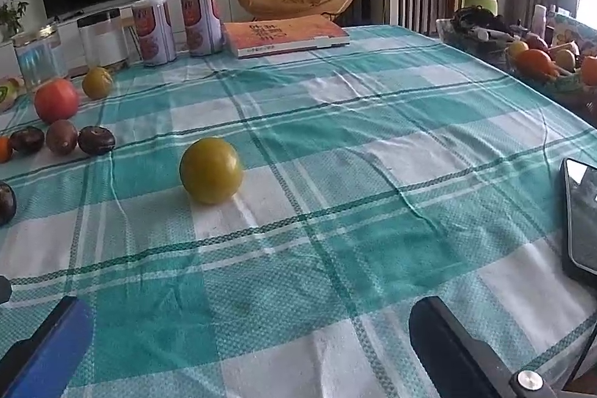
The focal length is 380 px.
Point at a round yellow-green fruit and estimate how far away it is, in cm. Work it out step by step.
Position in the image: (211, 171)
Edges: (199, 139), (222, 203)
Apparent size = √((222 - 199)² + (203 - 139)²) = 68 px
True size ≈ 5.2 cm
Distance = focal length · true size / apparent size = 380 · 5.2 / 68 = 29.1 cm
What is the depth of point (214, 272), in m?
0.24
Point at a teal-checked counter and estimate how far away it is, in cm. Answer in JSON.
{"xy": [305, 260], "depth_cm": 23.9}
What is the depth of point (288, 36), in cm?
61.2
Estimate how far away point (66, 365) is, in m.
0.09
